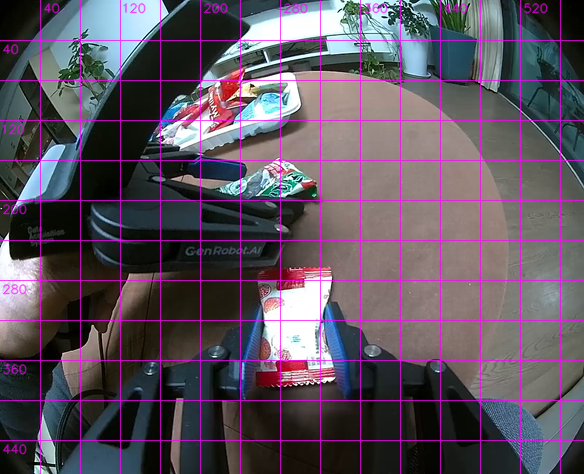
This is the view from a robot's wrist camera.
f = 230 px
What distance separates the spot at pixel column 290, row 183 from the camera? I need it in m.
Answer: 0.166
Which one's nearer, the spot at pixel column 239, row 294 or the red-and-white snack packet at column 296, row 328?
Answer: red-and-white snack packet at column 296, row 328
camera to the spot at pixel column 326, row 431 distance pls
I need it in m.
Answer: 0.095
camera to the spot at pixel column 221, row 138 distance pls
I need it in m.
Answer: 0.241
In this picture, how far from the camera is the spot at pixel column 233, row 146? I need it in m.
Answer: 0.252
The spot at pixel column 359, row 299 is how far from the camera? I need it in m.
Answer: 0.131
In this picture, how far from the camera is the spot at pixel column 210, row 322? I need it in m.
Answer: 0.143
